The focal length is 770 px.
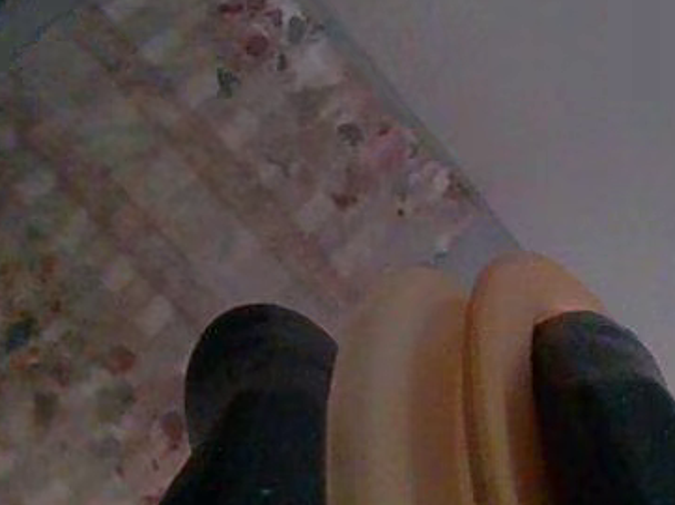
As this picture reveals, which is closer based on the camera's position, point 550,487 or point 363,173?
point 550,487

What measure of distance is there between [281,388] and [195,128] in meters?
0.671

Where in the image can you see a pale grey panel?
(668, 107)

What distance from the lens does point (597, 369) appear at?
2.68 inches

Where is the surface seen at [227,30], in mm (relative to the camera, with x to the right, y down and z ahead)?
(-101, -206, 727)

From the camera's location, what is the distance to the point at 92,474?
68.1 cm

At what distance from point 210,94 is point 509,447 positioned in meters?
0.688

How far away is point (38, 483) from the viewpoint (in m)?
0.681

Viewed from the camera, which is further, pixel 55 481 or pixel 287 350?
pixel 55 481

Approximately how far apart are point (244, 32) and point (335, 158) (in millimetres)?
146

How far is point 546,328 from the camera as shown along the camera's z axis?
7.9 cm

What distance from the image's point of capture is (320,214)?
2.327 ft

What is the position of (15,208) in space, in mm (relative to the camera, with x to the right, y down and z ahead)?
(-292, -39, 708)

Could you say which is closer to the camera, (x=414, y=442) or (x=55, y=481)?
(x=414, y=442)

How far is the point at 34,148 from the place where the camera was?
28.12 inches

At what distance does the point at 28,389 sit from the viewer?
689 millimetres

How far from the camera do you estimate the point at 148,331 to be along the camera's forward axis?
2.281 feet
